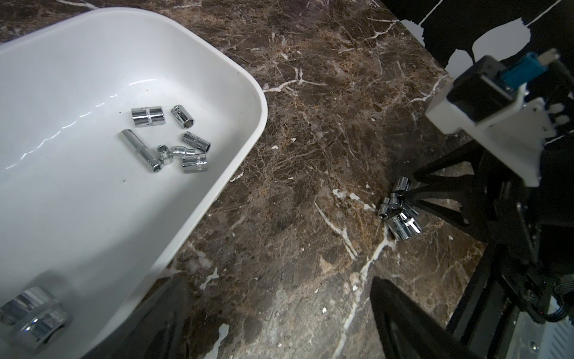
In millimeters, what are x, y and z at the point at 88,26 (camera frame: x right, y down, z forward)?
(-153, -110, 159)

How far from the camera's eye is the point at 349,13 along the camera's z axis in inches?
17.26

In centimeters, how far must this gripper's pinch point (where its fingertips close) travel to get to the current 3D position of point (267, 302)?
9.7

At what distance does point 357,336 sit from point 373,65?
0.399 meters

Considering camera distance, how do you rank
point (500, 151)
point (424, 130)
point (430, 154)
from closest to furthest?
1. point (500, 151)
2. point (430, 154)
3. point (424, 130)

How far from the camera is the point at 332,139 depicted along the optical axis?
0.274 meters

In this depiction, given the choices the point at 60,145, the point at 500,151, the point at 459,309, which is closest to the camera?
the point at 500,151

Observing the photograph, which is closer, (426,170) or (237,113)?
(237,113)

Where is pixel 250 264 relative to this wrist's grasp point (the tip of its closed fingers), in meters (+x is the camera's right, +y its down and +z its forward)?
(-0.028, 0.027, 0.088)

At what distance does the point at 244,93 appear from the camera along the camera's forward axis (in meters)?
0.190

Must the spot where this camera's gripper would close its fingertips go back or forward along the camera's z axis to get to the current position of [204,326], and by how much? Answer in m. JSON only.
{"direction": "forward", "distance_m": 0.060}

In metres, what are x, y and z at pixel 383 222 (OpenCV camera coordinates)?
(0.124, 0.055, 0.245)

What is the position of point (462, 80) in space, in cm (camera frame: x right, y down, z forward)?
(13.1, -6.3, 14.5)

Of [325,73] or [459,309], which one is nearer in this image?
[459,309]

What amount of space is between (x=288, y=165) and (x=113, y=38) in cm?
19.6

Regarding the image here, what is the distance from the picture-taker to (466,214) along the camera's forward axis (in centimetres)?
18.0

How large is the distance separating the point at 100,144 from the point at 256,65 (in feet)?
0.674

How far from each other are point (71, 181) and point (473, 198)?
0.331 m

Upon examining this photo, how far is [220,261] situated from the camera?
17.7 cm

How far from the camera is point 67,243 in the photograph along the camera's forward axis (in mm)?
148

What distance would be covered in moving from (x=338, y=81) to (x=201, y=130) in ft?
0.763

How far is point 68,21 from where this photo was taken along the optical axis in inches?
5.91

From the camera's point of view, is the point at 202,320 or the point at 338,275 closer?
the point at 202,320

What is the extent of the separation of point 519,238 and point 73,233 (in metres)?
0.344

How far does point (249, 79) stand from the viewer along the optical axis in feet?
0.596

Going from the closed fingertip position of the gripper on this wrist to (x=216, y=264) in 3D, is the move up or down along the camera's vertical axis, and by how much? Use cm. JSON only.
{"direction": "down", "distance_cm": 2.3}

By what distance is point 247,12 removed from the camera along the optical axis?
0.331 m
